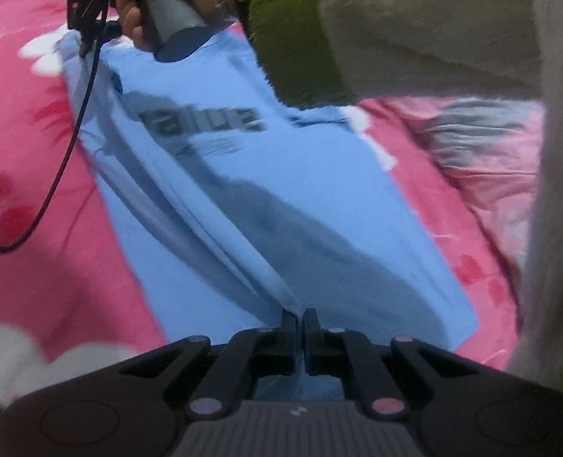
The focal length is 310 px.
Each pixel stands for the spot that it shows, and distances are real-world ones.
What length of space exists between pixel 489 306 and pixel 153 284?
16.77 inches

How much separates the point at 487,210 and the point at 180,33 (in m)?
0.508

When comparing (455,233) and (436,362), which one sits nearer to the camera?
(436,362)

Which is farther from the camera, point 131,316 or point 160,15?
point 131,316

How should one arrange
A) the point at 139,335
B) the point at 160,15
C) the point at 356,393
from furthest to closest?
the point at 139,335 → the point at 160,15 → the point at 356,393

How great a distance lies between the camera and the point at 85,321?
19.9 centimetres

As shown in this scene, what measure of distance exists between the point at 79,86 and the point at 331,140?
0.350m

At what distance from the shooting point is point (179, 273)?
0.247 metres

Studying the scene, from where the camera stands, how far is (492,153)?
0.443m

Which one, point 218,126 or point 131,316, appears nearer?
point 131,316

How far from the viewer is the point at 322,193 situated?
351 millimetres

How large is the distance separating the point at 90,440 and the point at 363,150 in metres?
0.440

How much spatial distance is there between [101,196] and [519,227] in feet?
1.859

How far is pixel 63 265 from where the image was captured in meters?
0.215

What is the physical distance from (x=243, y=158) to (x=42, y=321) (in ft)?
0.860

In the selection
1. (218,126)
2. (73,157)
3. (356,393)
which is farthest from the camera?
(218,126)

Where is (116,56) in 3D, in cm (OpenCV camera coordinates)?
(-25.7, -26.7, 37.5)

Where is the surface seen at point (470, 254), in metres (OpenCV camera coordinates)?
(0.286, 0.037, 0.406)

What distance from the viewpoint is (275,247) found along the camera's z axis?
29.2cm

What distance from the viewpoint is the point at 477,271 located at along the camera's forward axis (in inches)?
15.34

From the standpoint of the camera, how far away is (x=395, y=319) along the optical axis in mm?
290

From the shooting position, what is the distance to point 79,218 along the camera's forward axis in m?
0.242

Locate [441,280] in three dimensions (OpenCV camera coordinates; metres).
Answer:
(0.199, 0.064, 0.345)
